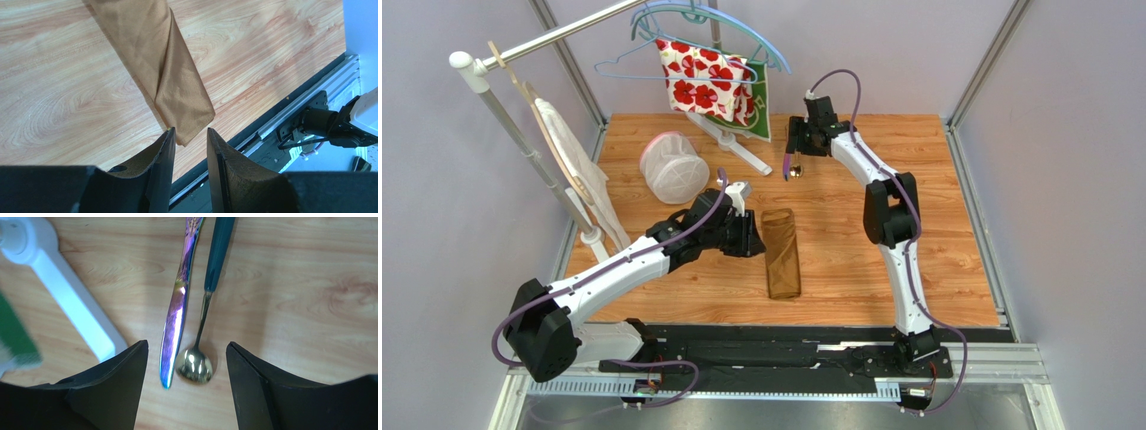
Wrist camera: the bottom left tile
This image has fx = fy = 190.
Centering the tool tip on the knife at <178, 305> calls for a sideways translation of 0.3 in to the left.
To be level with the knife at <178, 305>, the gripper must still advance 2.1 in.
